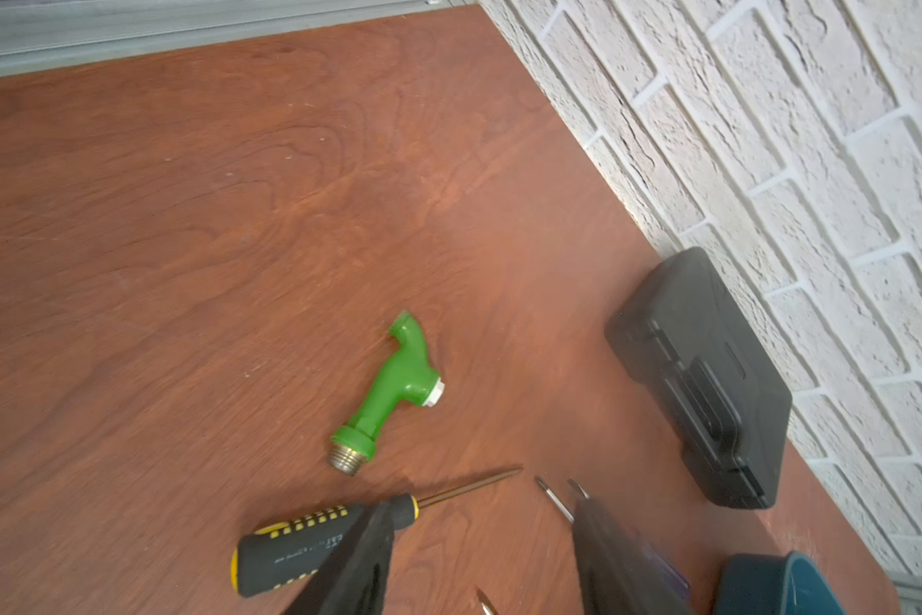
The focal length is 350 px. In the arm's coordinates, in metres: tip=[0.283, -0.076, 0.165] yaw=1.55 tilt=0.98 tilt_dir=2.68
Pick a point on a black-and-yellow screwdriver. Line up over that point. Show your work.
Black-and-yellow screwdriver: at (288, 552)
Where the gripper would land: (353, 481)
Error right in the image ≈ -0.033 m
Error up in the image ≈ -0.029 m
Image right, in the arm's axes = (cos(yaw), sin(yaw)) = (cos(1.55), sin(1.55)) = (0.021, 1.000)
Image up, in the arm's axes = (-sin(yaw), cos(yaw)) = (-1.000, 0.021)
Move = error right × image right + error up × image up = -0.033 × (0.021, 1.000) + (-0.029) × (-1.000, 0.021) = (0.028, -0.034) m
Goal = tip + move = (0.283, -0.076) + (0.028, -0.034) = (0.311, -0.110) m
Length of the move = √(0.028² + (-0.034)²) = 0.044 m
Lined up before the move (within 0.02 m)? 0.044 ≥ 0.02, so no
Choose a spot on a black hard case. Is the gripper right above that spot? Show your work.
Black hard case: at (689, 366)
Where the gripper would land: (353, 481)
Error right in the image ≈ 0.308 m
Error up in the image ≈ 0.095 m
Image right, in the arm's axes = (cos(yaw), sin(yaw)) = (cos(1.55), sin(1.55)) = (0.021, 1.000)
Image up, in the arm's axes = (-sin(yaw), cos(yaw)) = (-1.000, 0.021)
Move = error right × image right + error up × image up = 0.308 × (0.021, 1.000) + 0.095 × (-1.000, 0.021) = (-0.089, 0.310) m
Goal = tip + move = (0.283, -0.076) + (-0.089, 0.310) = (0.194, 0.234) m
Length of the move = √((-0.089)² + 0.310²) = 0.323 m
Lined up (within 0.02 m)? 0.323 ≥ 0.02, so no
